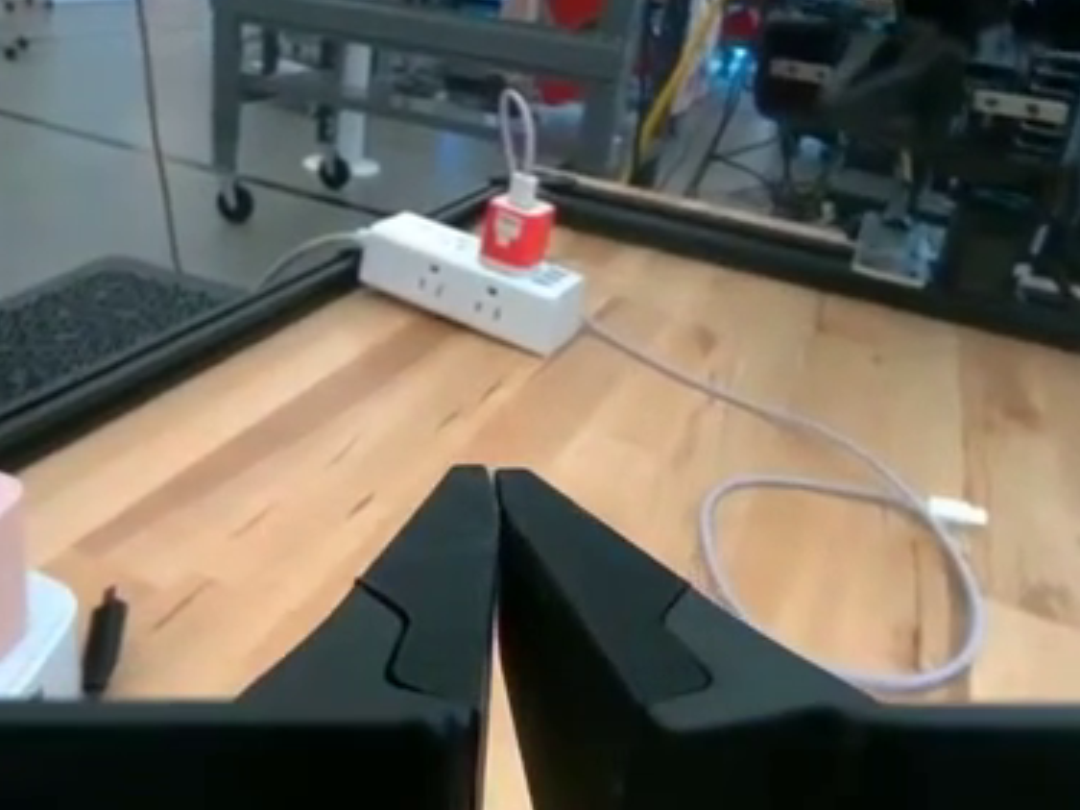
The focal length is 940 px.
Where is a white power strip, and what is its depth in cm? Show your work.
Position in the image: (421, 260)
Edge pixels: (361, 242), (583, 322)
Size in the image = sqrt((583 - 361)**2 + (322 - 242)**2) = 236 px
Physical size ~ 14.5 cm
Distance from the camera = focal length * physical size / size in the image = 940 * 14.5 / 236 = 57.8 cm
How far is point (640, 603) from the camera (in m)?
0.07
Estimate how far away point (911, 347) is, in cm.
61.0
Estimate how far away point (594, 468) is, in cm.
43.8
